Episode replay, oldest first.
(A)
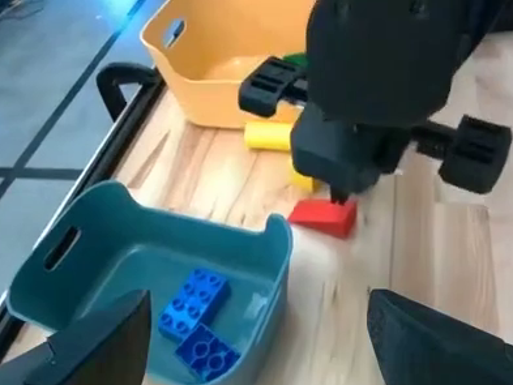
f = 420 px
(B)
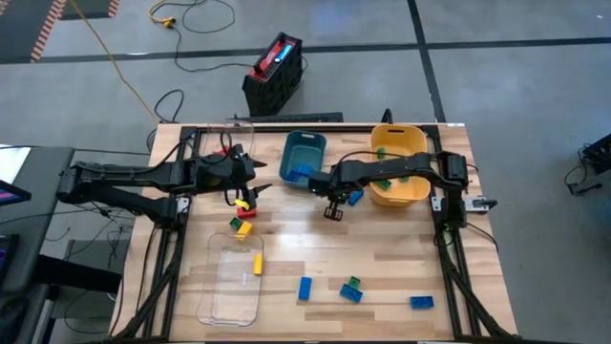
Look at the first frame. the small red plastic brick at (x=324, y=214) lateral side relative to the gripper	Right.
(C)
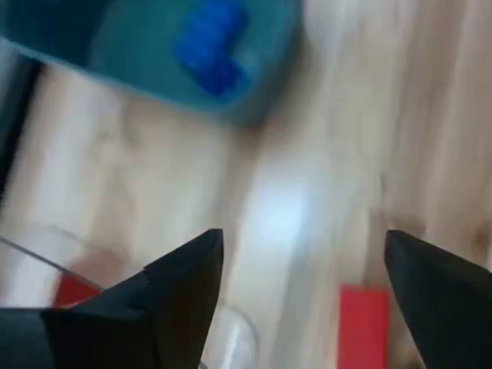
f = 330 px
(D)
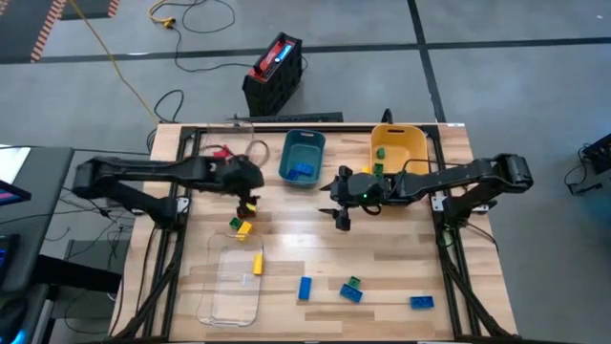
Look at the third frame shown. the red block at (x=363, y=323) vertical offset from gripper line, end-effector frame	Down: 9.2 cm.
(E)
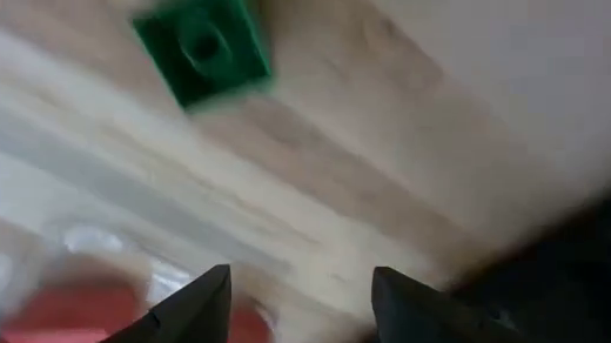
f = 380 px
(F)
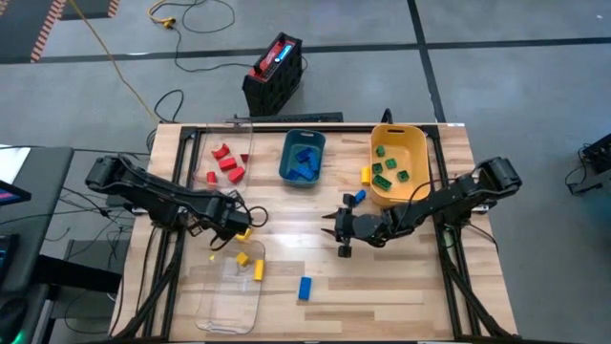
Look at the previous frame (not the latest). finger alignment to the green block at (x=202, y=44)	Left: 2.9 cm, then up: 6.4 cm.
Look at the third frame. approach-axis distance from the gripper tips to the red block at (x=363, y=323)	6.6 cm.
